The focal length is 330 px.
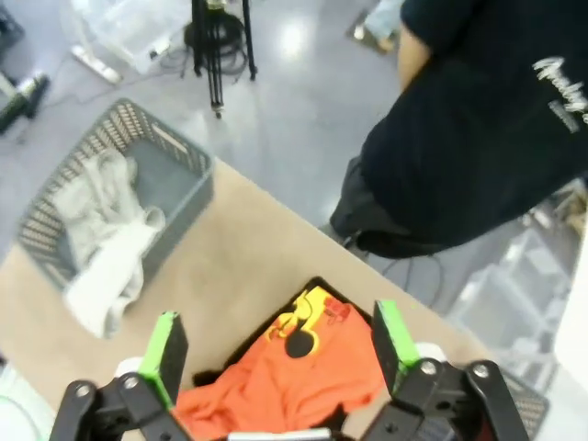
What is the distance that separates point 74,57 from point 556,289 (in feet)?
11.015

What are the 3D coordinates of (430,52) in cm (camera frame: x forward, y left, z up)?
(42.0, -20.0, 25.7)

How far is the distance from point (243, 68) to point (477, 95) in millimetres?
1587

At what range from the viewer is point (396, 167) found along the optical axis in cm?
61.2

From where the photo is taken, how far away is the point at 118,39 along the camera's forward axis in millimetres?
1585

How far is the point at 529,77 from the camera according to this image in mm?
286

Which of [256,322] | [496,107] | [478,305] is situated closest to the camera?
[496,107]

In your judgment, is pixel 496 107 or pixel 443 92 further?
pixel 443 92

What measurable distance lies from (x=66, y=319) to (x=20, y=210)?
1343 mm

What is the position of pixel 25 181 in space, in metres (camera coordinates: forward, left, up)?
(1.371, 1.450, 0.245)

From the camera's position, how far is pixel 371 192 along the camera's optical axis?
750 millimetres

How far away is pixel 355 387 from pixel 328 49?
1887mm

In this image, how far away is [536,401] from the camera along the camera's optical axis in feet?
1.562

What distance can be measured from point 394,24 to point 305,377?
194.2 cm

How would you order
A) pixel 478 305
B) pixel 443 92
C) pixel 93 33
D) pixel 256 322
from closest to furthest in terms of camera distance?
1. pixel 443 92
2. pixel 256 322
3. pixel 478 305
4. pixel 93 33

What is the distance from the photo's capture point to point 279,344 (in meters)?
0.478

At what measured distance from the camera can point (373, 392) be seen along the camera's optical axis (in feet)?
1.597

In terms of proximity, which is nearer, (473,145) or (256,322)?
(473,145)

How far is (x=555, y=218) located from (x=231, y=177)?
2.208 m

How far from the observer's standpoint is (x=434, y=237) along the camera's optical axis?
2.244 feet

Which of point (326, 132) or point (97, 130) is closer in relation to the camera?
point (97, 130)

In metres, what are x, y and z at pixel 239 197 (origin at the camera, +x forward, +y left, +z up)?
(0.592, 0.099, 0.053)

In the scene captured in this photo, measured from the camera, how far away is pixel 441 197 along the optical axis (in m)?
0.552
